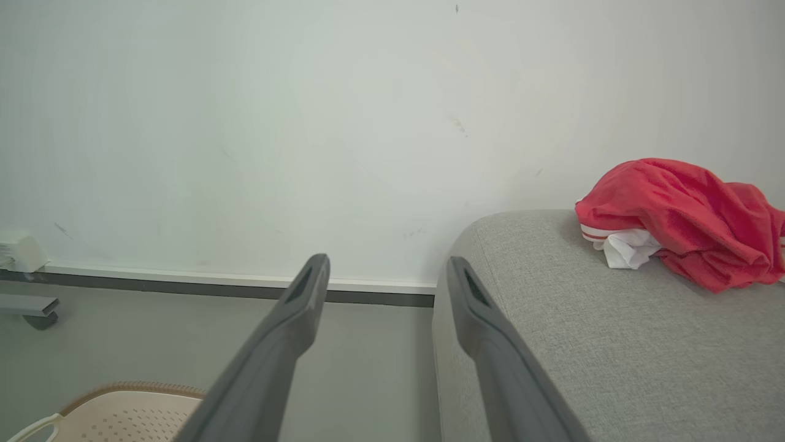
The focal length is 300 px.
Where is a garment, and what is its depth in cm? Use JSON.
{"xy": [681, 221], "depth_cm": 24.1}
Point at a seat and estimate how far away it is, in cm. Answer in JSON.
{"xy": [613, 344], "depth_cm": 22.6}
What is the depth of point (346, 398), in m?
0.544
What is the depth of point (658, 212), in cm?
24.5
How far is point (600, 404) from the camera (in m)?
0.196
